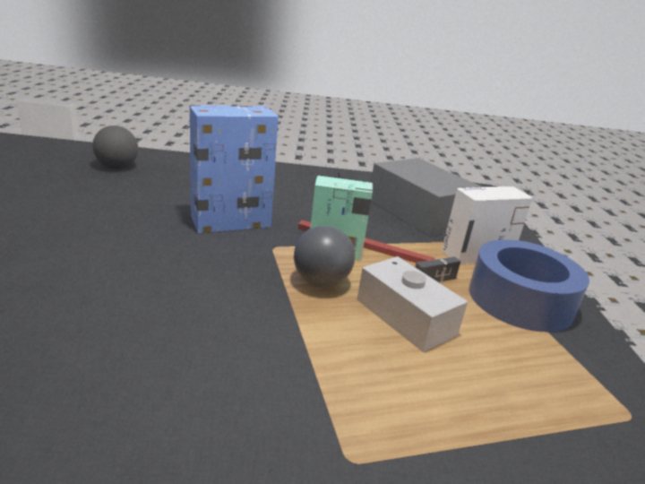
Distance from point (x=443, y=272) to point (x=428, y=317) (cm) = 13.8
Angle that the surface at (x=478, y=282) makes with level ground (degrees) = 90
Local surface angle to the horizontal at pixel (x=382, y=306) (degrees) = 90
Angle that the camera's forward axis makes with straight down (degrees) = 63
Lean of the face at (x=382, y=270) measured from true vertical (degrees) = 90
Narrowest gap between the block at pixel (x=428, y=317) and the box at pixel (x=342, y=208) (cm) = 6.3
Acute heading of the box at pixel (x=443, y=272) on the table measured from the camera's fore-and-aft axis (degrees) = 61
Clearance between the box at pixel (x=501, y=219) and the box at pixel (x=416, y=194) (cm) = 4.0
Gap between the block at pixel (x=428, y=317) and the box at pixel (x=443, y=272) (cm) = 3.0
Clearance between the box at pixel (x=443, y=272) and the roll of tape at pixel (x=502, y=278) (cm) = 1.6
